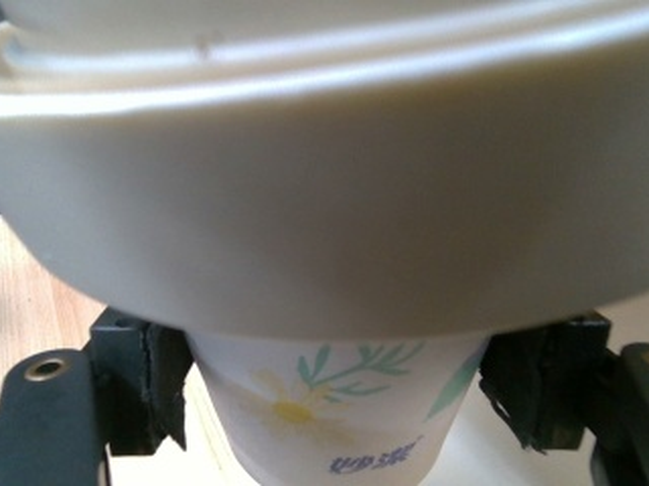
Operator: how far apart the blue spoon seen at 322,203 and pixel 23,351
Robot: I can't find the blue spoon in this picture.
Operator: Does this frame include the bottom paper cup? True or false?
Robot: true
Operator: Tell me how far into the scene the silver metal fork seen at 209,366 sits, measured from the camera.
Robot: This image doesn't seem to have a silver metal fork in it.
